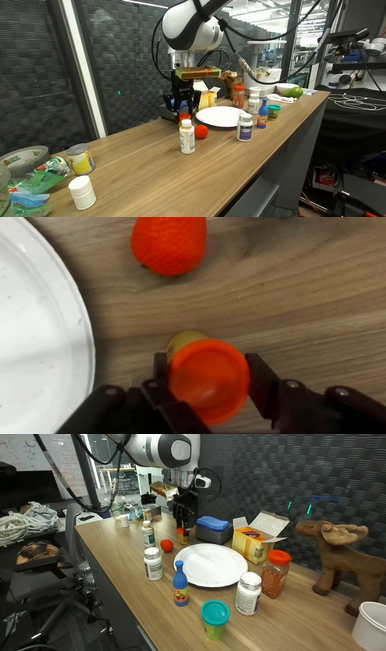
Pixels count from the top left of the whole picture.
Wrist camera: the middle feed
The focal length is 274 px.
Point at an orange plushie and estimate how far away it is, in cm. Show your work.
Position in the image: (170, 237)
Opposite edges: (131, 236), (206, 236)
Size in pixels = 206 - 131 = 75 px
True size ≈ 4.3 cm
Depth = focal length × true size / size in pixels = 274 × 4.3 / 75 = 15.7 cm
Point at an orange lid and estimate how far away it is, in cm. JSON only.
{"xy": [211, 383], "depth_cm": 15.6}
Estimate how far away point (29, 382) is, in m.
0.21
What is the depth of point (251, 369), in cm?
15.5
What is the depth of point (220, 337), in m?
0.21
